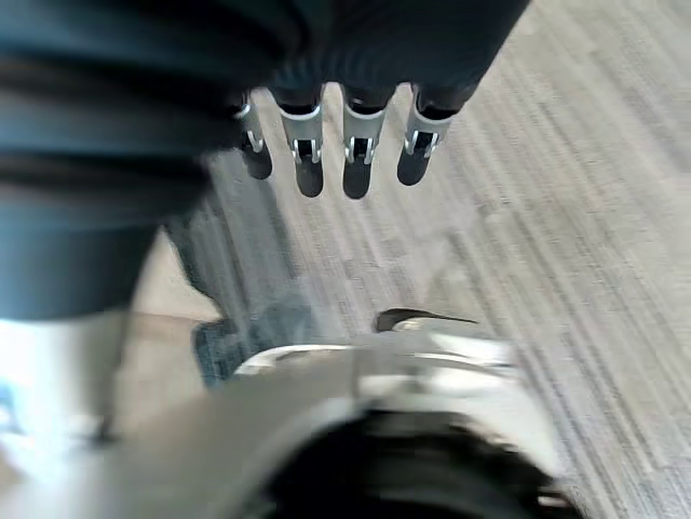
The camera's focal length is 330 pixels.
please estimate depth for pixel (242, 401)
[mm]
189 millimeters
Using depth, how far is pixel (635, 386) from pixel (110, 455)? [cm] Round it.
55 centimeters
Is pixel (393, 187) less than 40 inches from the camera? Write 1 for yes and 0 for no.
1
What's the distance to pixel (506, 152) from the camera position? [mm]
515 millimeters
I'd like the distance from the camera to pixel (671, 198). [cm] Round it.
44 centimeters
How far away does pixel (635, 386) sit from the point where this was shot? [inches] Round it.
16 inches
